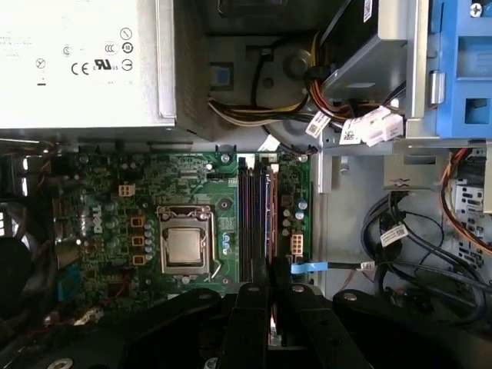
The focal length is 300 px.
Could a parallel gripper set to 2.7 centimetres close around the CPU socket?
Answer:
no
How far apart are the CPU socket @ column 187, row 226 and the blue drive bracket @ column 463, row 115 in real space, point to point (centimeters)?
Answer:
22.6
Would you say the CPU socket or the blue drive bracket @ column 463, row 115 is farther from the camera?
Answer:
CPU socket
